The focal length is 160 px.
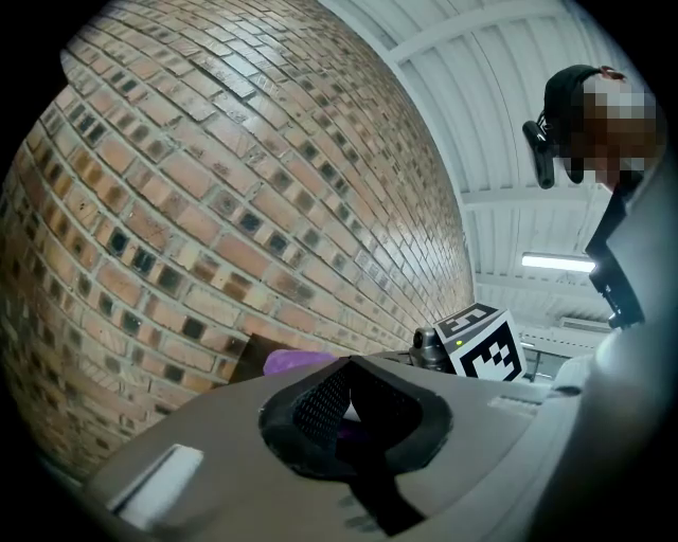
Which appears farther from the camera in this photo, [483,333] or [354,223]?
[354,223]

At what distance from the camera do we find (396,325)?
684mm

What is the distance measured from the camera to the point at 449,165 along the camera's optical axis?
1065 mm

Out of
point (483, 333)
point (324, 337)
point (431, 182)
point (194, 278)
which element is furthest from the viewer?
point (431, 182)

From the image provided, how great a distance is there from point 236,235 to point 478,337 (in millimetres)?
386

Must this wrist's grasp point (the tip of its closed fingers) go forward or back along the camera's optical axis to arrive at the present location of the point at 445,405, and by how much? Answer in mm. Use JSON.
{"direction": "back", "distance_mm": 65}

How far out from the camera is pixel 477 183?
1.279 m

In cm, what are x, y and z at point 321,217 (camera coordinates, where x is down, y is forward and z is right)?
(-14.1, 40.0, -5.7)

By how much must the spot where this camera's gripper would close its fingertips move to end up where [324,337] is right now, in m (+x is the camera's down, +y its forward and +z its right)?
(0.136, 0.332, -0.063)

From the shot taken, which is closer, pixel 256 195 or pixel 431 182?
pixel 256 195

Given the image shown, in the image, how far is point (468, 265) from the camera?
1651 millimetres

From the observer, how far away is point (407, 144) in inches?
24.99

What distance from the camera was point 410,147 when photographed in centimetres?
65.3

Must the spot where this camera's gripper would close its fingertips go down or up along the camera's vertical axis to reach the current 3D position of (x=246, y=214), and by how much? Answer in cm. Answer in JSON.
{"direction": "up", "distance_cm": 17.2}

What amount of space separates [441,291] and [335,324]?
0.920 metres

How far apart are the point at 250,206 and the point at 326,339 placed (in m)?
0.397

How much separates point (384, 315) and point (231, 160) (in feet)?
2.201

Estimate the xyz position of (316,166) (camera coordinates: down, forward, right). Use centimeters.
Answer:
(-27.6, 37.1, -7.2)

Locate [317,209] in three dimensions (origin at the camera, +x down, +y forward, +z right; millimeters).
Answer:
(-161, 389, -67)

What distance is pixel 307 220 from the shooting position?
0.378m

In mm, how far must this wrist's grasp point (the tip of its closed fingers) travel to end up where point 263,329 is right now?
305

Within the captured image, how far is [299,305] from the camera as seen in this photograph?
386 millimetres

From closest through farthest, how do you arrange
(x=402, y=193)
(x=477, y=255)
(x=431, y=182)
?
(x=402, y=193), (x=431, y=182), (x=477, y=255)

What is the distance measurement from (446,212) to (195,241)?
1.328 metres

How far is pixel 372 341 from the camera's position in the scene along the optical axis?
58.5 centimetres

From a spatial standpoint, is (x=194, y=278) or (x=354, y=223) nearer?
(x=194, y=278)

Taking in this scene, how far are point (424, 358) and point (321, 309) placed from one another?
1.065 ft
